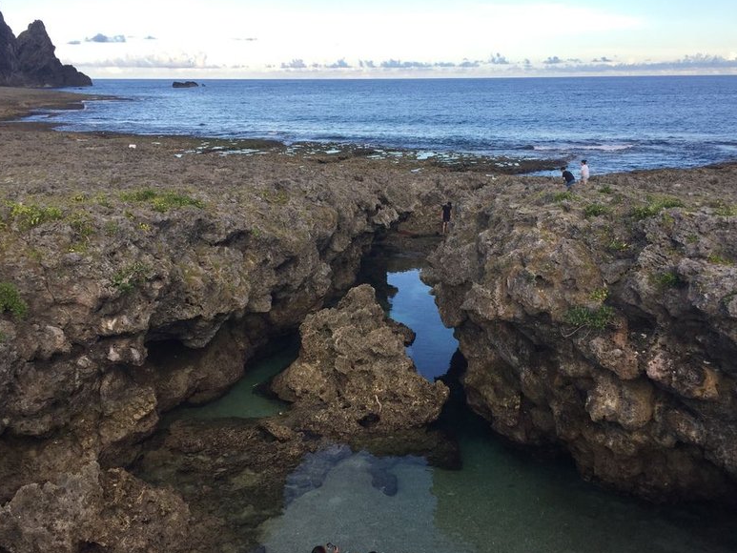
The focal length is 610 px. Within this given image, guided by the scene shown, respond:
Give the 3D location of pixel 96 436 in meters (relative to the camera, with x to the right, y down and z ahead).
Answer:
(-8.14, 4.79, 18.34)

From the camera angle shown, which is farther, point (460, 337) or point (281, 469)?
point (460, 337)

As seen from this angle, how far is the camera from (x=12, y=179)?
25582mm

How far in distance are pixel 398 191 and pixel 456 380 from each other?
806 inches

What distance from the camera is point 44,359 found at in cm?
1699

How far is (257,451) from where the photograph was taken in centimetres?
1969

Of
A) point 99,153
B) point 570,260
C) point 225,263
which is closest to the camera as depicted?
point 570,260

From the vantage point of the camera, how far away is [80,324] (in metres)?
17.4

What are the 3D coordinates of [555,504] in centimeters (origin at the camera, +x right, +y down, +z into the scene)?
(543, 663, 1755)

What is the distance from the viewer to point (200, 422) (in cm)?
2117

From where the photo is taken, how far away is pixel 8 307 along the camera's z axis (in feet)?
54.2

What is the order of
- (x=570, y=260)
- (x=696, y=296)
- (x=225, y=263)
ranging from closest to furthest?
(x=696, y=296) → (x=570, y=260) → (x=225, y=263)

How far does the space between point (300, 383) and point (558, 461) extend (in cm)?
940

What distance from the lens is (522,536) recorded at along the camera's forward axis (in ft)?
53.6

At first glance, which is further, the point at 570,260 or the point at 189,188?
the point at 189,188

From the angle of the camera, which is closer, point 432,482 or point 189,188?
point 432,482

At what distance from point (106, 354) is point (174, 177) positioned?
12.7 metres

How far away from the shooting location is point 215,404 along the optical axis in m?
22.7

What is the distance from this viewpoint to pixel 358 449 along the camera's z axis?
2007 centimetres

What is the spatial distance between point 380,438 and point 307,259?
29.2 feet

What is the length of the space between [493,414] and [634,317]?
245 inches

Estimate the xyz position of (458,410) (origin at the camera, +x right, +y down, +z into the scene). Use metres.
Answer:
(3.36, 5.03, 22.80)

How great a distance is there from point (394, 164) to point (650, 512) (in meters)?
51.3
